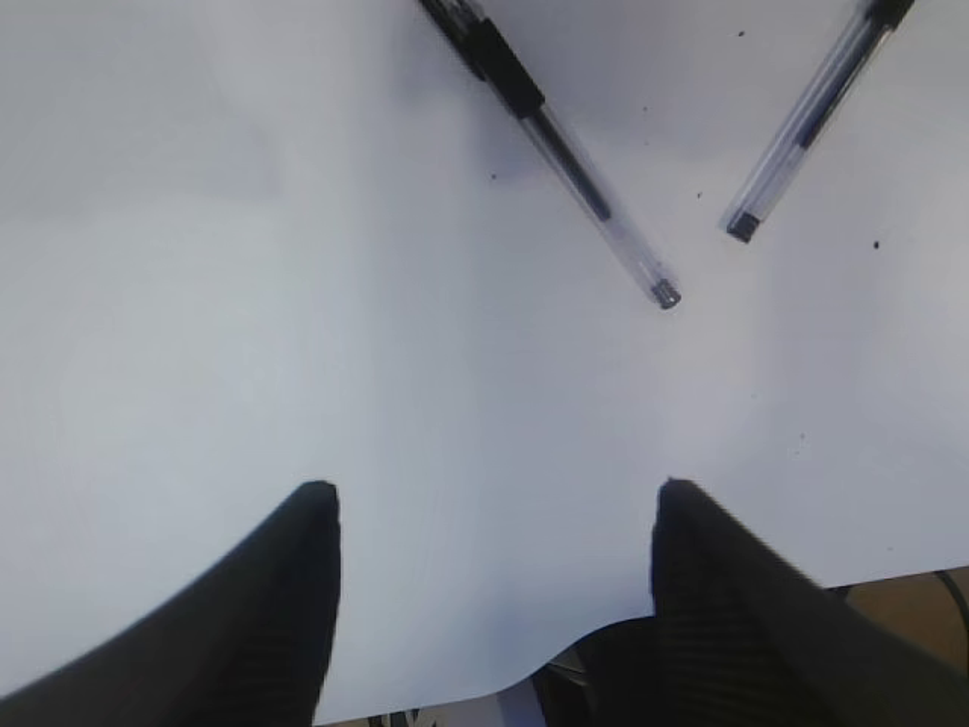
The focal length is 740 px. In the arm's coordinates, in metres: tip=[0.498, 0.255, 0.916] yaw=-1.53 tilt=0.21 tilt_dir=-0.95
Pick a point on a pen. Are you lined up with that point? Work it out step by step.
Pen: at (869, 29)
Spot straight below the gripper: (420, 330)
Error right in the image ≈ 0.151 m
Error up in the image ≈ 0.100 m
Image right, in the arm's axes = (cos(yaw), sin(yaw)) = (cos(-1.53), sin(-1.53)) = (0.041, -0.999)
Image up, in the arm's axes = (-sin(yaw), cos(yaw)) = (0.999, 0.041)
Move = error right × image right + error up × image up = 0.151 × (0.041, -0.999) + 0.100 × (0.999, 0.041) = (0.106, -0.147) m
Goal = tip + move = (0.498, 0.255) + (0.106, -0.147) = (0.604, 0.108) m
Length of the move = √(0.106² + (-0.147)²) = 0.181 m
Lined up (within 0.02 m)? 0.181 ≥ 0.02, so no
